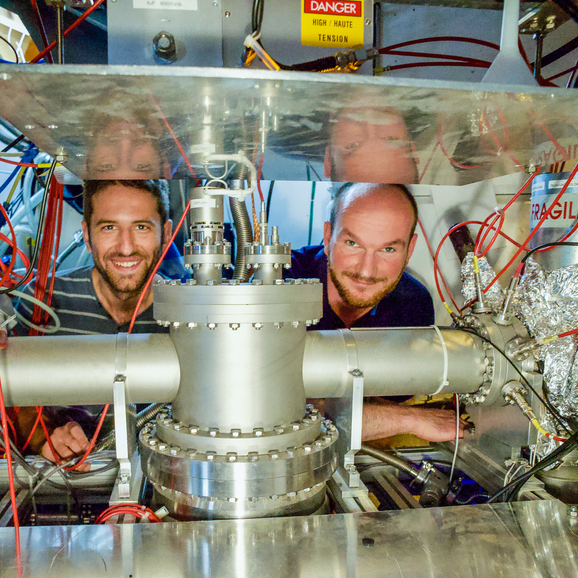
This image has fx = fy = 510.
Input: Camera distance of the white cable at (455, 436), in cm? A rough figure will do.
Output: The white cable at (455, 436) has a depth from the camera of 131 centimetres.
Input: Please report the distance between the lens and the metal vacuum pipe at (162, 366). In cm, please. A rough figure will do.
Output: The camera sees the metal vacuum pipe at (162, 366) at a depth of 107 centimetres.
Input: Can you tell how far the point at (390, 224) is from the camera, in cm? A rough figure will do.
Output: The estimated depth of the point at (390, 224) from the camera is 180 centimetres.
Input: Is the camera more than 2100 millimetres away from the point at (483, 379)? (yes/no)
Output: no
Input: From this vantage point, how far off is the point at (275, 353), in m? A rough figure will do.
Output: Along the camera's viewing axis, the point at (275, 353) is 1.01 metres out.
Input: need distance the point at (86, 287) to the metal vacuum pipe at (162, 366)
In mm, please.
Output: The point at (86, 287) and the metal vacuum pipe at (162, 366) sit about 806 millimetres from each other.
